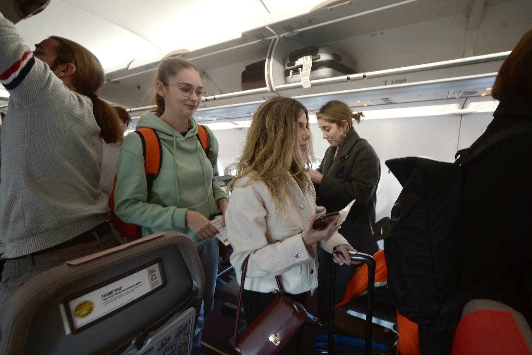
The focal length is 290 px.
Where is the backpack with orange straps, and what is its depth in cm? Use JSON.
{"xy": [150, 174], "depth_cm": 99.5}
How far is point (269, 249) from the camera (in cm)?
85.9
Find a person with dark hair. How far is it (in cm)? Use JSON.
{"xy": [344, 188], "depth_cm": 134.8}
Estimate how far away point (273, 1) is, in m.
1.84
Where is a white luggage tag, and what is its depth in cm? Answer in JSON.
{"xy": [306, 71], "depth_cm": 155.4}
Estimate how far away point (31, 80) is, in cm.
73.5
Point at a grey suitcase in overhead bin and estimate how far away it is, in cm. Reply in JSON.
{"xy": [320, 63], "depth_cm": 155.4}
